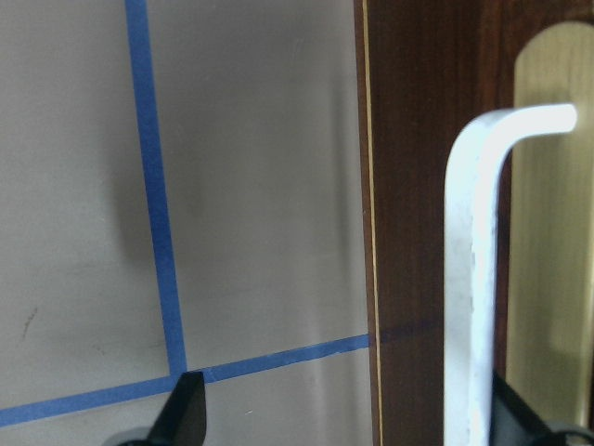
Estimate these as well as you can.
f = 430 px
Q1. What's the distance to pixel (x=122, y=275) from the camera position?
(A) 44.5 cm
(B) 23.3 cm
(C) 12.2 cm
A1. B

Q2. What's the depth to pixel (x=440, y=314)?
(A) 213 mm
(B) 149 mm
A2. A

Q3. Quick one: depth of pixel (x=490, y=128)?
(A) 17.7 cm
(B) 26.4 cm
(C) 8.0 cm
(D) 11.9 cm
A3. D

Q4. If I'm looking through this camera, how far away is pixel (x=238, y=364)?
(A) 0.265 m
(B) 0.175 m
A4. A

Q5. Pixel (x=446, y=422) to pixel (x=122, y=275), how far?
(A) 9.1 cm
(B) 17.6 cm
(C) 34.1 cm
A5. B

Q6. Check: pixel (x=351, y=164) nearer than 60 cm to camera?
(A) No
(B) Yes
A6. B

